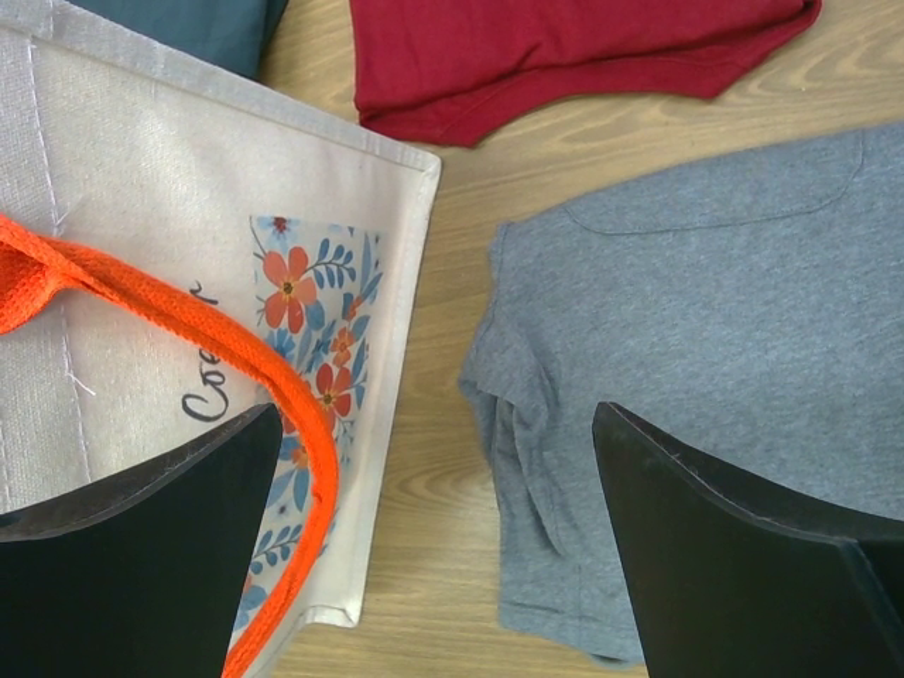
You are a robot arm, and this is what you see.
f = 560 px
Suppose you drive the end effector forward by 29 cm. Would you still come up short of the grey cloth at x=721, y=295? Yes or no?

no

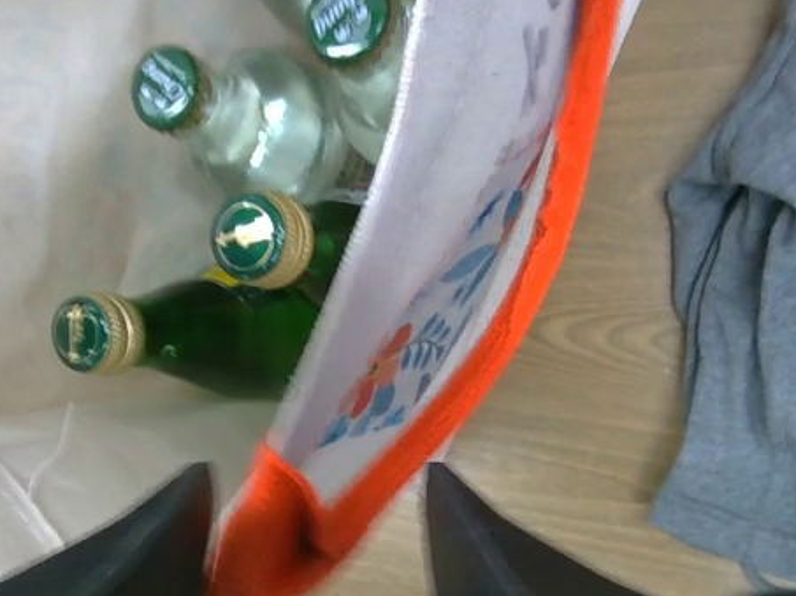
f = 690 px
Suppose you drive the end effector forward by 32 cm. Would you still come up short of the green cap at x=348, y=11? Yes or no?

no

